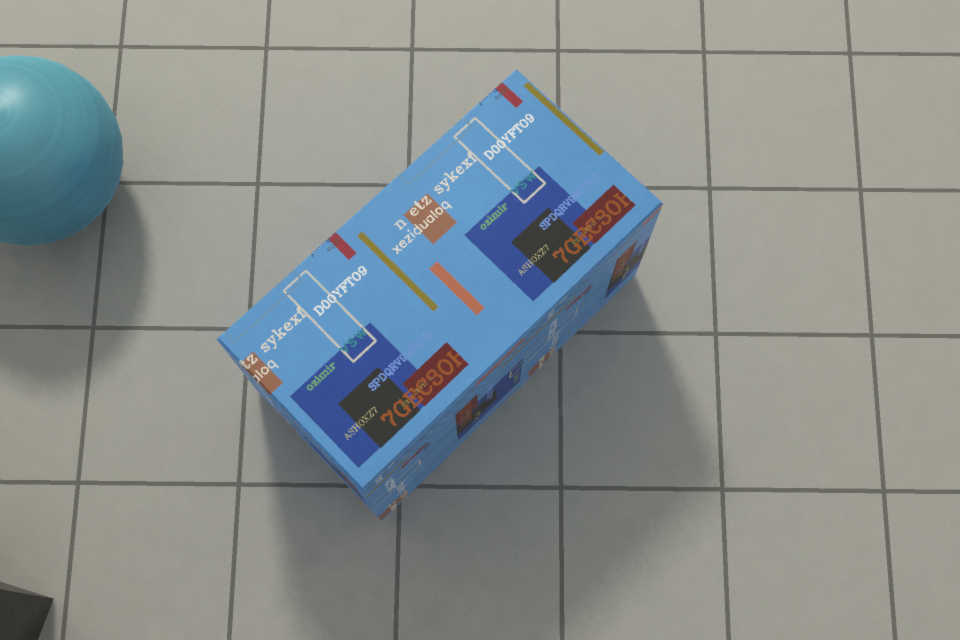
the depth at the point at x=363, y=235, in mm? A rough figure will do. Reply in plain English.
Depth: 390 mm.

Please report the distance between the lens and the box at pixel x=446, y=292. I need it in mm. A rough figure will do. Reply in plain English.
The depth is 385 mm.

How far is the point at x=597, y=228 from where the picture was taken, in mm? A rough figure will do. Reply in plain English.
Roughly 391 mm.

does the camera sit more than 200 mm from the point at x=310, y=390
yes

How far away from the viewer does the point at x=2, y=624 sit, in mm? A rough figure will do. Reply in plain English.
395 mm or so.

